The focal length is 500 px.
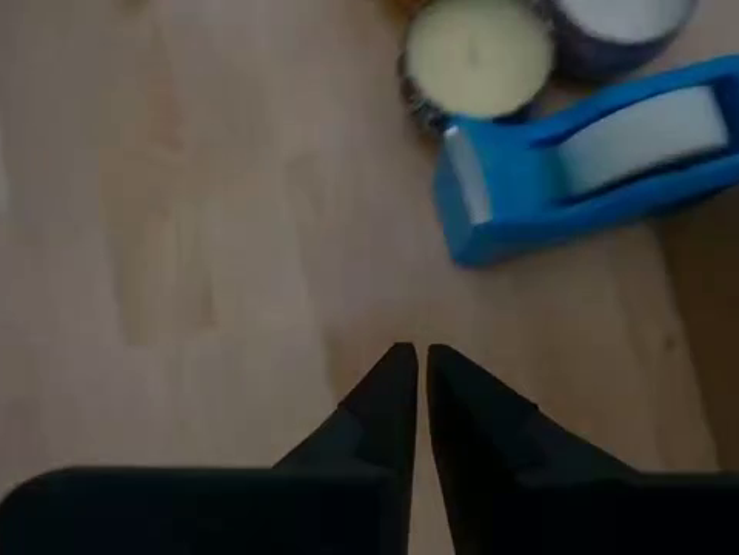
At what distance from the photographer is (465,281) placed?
218mm

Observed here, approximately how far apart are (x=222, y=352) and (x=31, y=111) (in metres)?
0.148

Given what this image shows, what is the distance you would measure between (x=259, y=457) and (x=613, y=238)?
0.180 metres

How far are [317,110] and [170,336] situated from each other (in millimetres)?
122

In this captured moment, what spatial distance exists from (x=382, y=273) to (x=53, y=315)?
15.0 cm

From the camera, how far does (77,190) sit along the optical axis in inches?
9.08

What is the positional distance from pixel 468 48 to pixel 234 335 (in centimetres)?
15.3

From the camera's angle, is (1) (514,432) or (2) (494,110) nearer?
(1) (514,432)

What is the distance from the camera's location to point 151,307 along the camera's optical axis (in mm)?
223

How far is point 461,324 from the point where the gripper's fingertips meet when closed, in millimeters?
110

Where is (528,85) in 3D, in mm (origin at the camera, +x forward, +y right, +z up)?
(193, 62, 74)

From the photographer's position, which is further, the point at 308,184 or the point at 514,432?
the point at 308,184

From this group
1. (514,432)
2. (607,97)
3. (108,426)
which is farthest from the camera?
(108,426)

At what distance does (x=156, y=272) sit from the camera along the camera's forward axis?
0.225m

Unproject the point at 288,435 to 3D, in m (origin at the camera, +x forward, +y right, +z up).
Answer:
(0.214, -0.035, -0.068)

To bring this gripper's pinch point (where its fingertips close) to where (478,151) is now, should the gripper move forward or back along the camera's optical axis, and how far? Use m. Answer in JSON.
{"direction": "forward", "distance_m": 0.064}

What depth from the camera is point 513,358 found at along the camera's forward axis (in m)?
0.213

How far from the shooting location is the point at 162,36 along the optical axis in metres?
0.237

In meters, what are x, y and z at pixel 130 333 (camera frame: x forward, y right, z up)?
(0.223, -0.107, -0.025)

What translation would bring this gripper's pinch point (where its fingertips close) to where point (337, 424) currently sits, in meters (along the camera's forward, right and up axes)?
(-0.041, -0.015, -0.001)

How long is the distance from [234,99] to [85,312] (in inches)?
4.66

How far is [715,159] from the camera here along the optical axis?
0.168 metres

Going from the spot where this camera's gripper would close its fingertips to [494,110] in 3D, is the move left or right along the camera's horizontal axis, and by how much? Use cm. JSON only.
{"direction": "right", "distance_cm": 3.7}

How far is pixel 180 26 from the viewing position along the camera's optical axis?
0.776ft

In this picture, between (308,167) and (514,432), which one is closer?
(514,432)

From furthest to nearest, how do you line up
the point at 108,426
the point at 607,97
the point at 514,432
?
the point at 108,426
the point at 607,97
the point at 514,432

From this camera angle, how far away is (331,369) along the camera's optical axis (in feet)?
0.710
